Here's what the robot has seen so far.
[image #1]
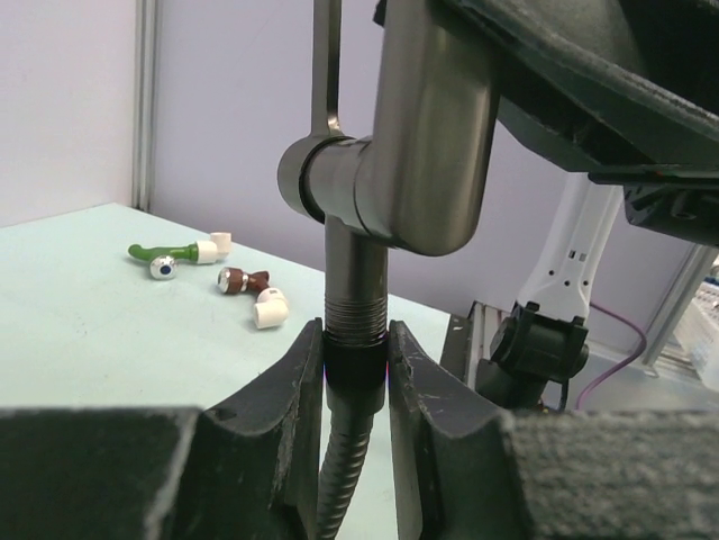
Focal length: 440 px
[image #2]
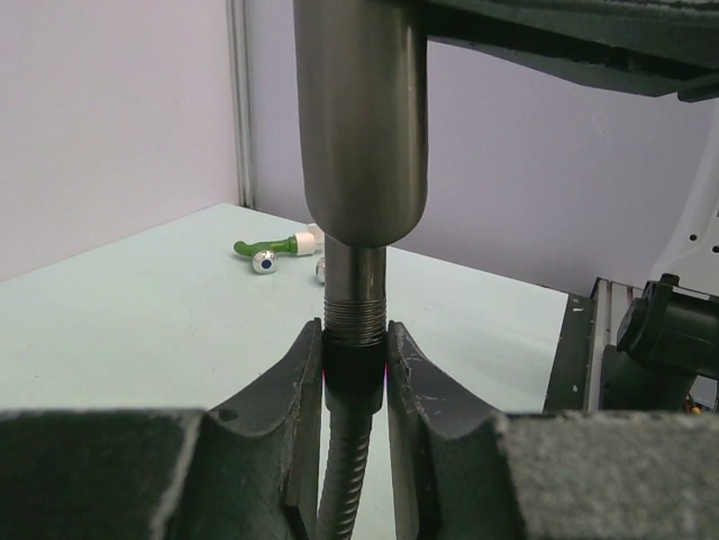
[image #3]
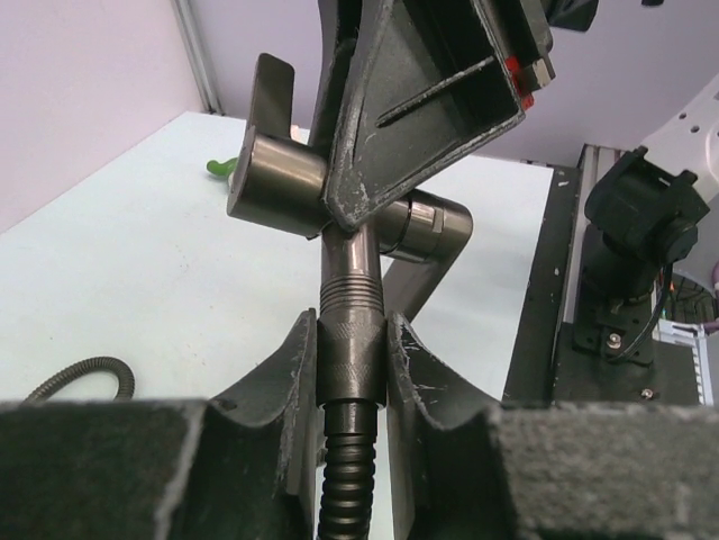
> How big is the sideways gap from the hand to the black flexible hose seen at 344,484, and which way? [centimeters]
left: 0.3
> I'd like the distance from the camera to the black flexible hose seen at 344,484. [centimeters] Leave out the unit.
11.3
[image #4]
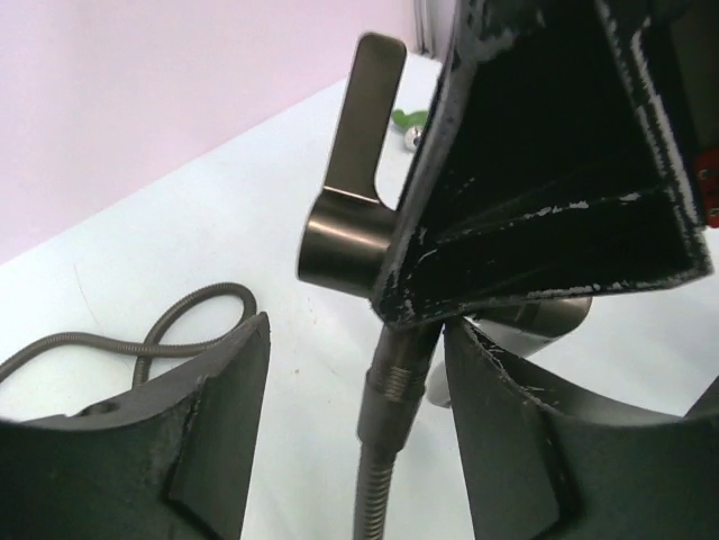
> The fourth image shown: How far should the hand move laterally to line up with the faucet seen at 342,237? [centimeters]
left: 0.4
